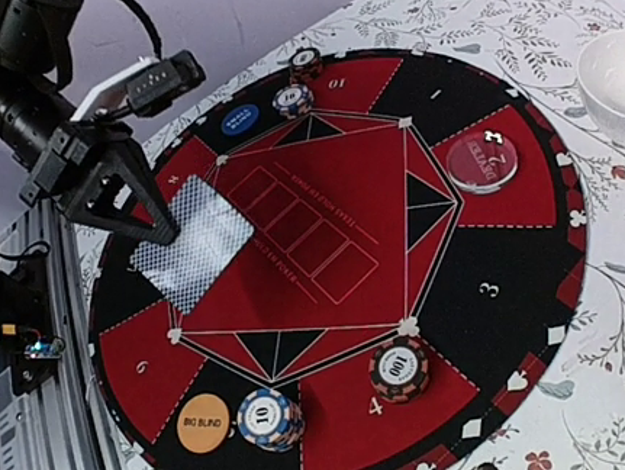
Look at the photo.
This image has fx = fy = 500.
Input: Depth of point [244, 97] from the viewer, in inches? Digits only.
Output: 22.9
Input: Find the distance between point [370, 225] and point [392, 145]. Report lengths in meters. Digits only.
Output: 0.088
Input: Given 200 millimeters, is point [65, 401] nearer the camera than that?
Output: No.
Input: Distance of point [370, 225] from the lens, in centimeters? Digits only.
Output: 40.7
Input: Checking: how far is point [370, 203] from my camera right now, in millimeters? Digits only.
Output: 418
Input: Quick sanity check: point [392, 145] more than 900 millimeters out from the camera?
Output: No.
